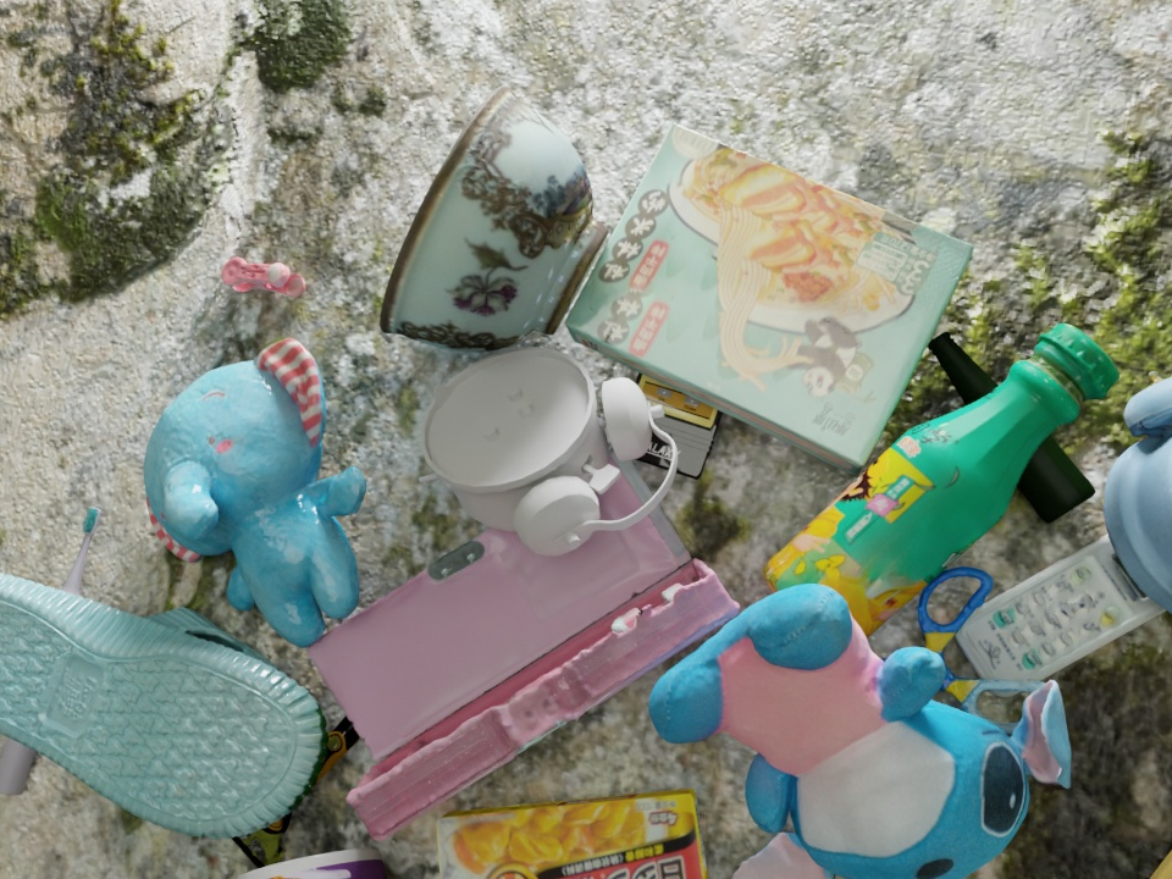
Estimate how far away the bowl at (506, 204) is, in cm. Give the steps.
Opposite edges: (515, 93), (389, 334)
Actual size: about 16.2 cm
Size in pixels = sqrt((515 - 389)^2 + (334 - 93)^2) = 272 px
Focal length: about 1120 px
Distance from the camera = focal length * actual size / size in pixels = 1120 * 16.2 / 272 = 66.7 cm
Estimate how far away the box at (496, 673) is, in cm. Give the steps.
Opposite edges: (346, 799), (709, 567)
Actual size: about 24.3 cm
Size in pixels = sqrt((709 - 346)^2 + (799 - 567)^2) = 431 px
Distance from the camera = focal length * actual size / size in pixels = 1120 * 24.3 / 431 = 63.1 cm
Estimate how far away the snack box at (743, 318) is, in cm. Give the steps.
Opposite edges: (612, 228), (916, 370)
Actual size: about 19.9 cm
Size in pixels = sqrt((916 - 612)^2 + (370 - 228)^2) = 336 px
Distance from the camera = focal length * actual size / size in pixels = 1120 * 19.9 / 336 = 66.3 cm
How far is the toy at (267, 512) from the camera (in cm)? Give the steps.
Opposite edges: (293, 338), (295, 645)
Actual size: about 18.5 cm
Size in pixels = sqrt((295 - 293)^2 + (645 - 338)^2) = 307 px
Distance from the camera = focal length * actual size / size in pixels = 1120 * 18.5 / 307 = 67.5 cm
